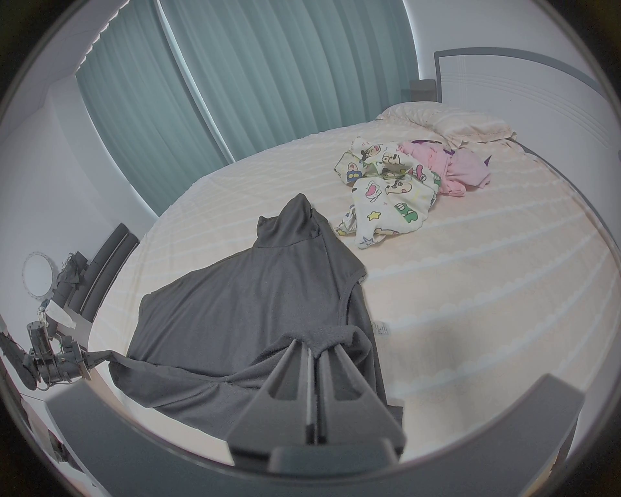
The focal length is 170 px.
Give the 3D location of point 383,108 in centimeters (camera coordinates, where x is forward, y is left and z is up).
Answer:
(109.2, -62.2, 118.7)

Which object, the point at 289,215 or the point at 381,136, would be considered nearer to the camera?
the point at 289,215

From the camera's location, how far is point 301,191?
467mm

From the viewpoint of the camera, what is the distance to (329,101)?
1.08 m

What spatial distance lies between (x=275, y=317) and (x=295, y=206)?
0.23 m

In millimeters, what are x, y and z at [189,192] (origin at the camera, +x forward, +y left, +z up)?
(1041, 896, 415)

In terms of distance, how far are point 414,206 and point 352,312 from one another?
22.1cm

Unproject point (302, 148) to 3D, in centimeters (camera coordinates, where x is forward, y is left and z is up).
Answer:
(79.5, 3.7, 52.1)

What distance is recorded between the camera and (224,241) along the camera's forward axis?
418 mm

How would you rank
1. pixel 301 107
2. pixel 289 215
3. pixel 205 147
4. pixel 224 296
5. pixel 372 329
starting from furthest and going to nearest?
pixel 205 147 > pixel 301 107 > pixel 289 215 > pixel 224 296 > pixel 372 329

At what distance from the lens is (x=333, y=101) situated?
1072 millimetres

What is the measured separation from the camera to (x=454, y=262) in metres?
0.20

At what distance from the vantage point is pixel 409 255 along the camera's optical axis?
0.788 feet

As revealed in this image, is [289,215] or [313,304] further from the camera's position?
[289,215]

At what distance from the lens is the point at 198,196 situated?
0.84 metres

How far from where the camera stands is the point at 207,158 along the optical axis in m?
1.38

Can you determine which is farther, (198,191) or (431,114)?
(198,191)

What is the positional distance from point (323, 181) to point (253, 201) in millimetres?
238

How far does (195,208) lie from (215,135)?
102.2cm

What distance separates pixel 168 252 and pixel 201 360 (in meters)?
0.48

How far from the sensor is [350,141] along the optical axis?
0.67 metres

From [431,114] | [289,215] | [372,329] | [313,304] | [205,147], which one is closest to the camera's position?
[372,329]

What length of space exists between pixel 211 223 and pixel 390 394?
63.0 cm
